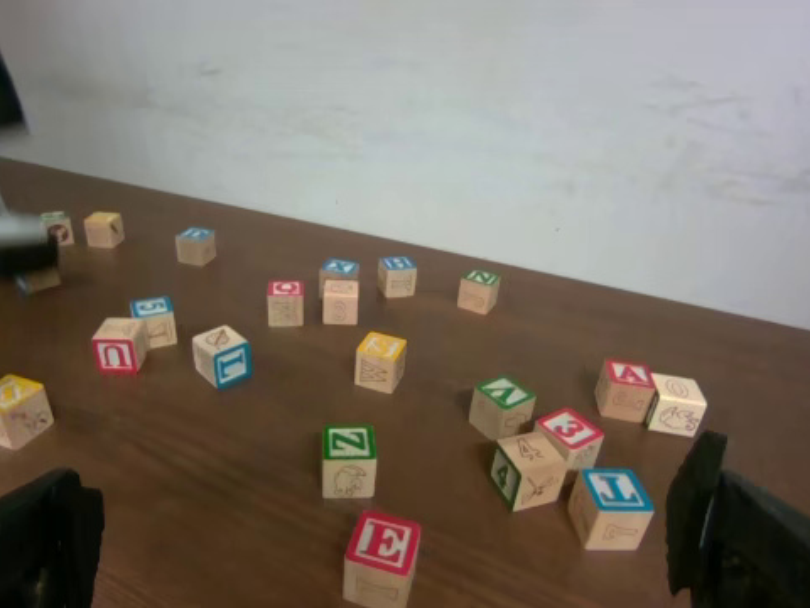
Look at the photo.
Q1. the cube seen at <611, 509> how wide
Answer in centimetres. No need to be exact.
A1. 4 centimetres

